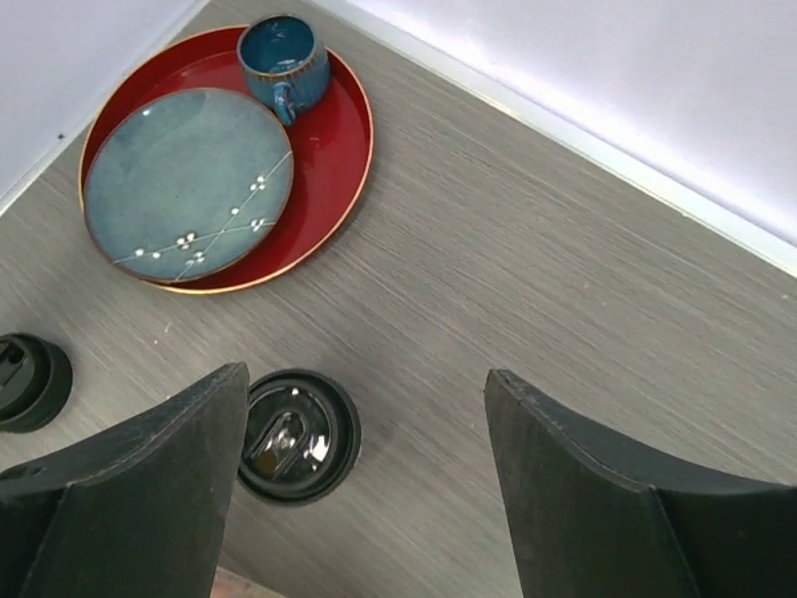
By how much should the gripper move forward to bring its tips level with the red plate at [332, 140]? Tell me briefly.
39.1 cm or so.
Determine if the black lid at [302, 435] is positioned left of the end effector. Answer yes or no.
yes
Am I to the right of the red plate at [332, 140], meaning I should slide left? Answer yes or no.
yes
